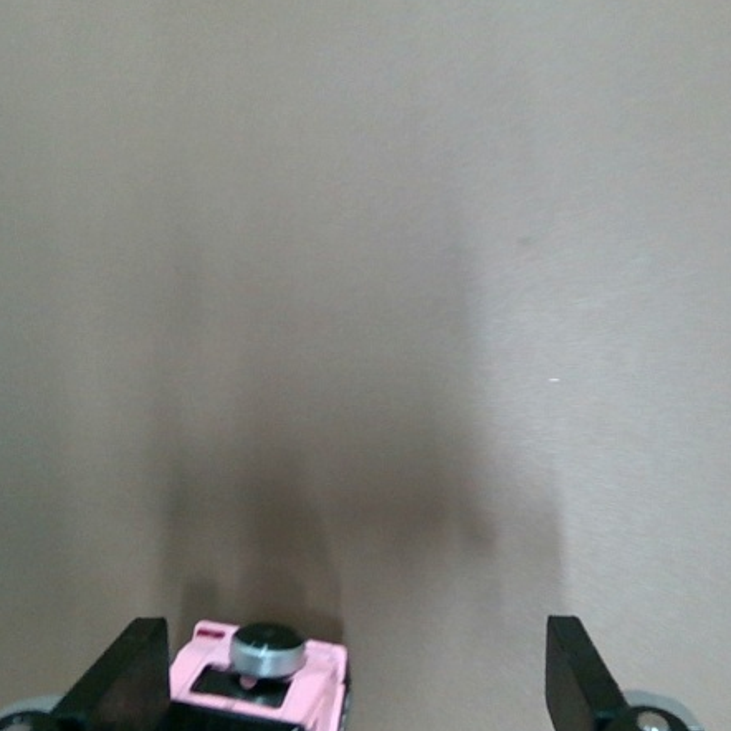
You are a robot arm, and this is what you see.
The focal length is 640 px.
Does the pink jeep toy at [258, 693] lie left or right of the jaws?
Left.
